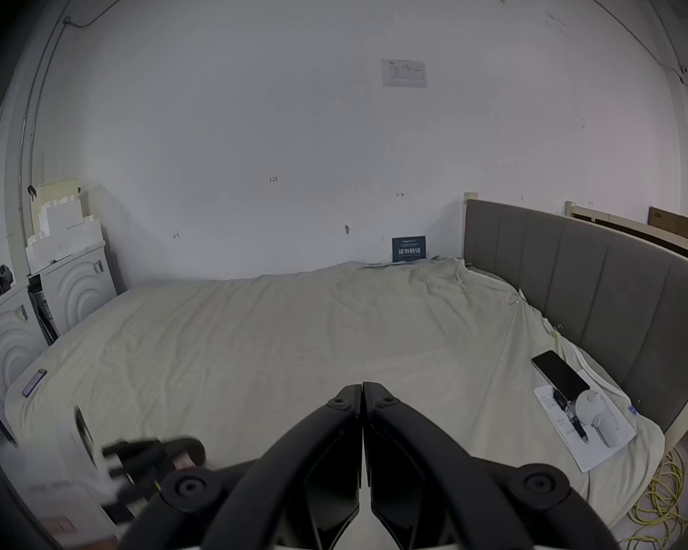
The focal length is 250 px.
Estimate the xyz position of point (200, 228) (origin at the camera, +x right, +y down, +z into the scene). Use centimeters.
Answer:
(-78.8, -25.4, 119.0)

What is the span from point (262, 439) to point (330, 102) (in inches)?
50.30

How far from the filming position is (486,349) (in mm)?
489

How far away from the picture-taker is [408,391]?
431 millimetres

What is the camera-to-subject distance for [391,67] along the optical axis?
0.912 m

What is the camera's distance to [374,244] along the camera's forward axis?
4.011ft

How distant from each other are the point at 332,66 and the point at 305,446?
136.9 centimetres

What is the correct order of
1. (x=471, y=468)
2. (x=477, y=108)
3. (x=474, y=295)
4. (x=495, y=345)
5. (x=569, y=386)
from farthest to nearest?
(x=477, y=108), (x=474, y=295), (x=495, y=345), (x=569, y=386), (x=471, y=468)

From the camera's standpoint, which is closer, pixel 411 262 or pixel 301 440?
pixel 301 440

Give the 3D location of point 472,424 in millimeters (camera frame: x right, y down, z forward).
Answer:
(216, 259, 330)

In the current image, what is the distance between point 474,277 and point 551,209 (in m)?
0.943

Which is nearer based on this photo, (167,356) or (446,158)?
(167,356)

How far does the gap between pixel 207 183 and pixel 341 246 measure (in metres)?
0.788

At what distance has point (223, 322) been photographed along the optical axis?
2.473 ft

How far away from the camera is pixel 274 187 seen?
1129 mm

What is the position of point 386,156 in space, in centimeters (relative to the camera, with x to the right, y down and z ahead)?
(19.2, -57.0, 107.7)

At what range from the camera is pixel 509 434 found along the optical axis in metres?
0.289

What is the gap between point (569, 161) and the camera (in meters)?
1.001

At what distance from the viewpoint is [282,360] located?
1.840 ft

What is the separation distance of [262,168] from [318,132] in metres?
0.318

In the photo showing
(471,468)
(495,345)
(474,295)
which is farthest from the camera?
(474,295)

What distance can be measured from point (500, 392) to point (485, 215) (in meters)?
0.745

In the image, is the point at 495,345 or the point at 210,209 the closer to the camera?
the point at 495,345
